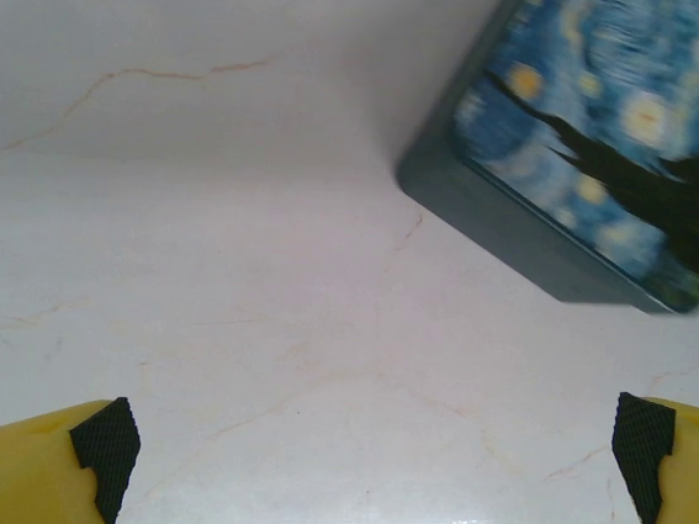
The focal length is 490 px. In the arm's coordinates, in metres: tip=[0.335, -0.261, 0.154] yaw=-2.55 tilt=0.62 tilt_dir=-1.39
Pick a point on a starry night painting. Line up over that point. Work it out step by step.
Starry night painting: pixel (612, 107)
Where the gripper would land: (292, 351)
Gap right in the image: about 0.115 m
Gap up in the image: about 0.096 m
Image right, in the arm's axes = (cos(yaw), sin(yaw)) = (cos(-2.55), sin(-2.55)) = (-0.830, -0.558)
Image up, in the arm's axes = (-sin(yaw), cos(yaw)) = (0.558, -0.830)
Move = gap right * image right + gap up * image up = 0.115 * (-0.830, -0.558) + 0.096 * (0.558, -0.830) = (-0.042, -0.144) m
Goal = tip + move = (0.335, -0.261) + (-0.042, -0.144) = (0.293, -0.405) m
Length of the move = sqrt((-0.042)^2 + (-0.144)^2) = 0.150 m
Lined up already (within 0.02 m)? 0.150 >= 0.02, so no
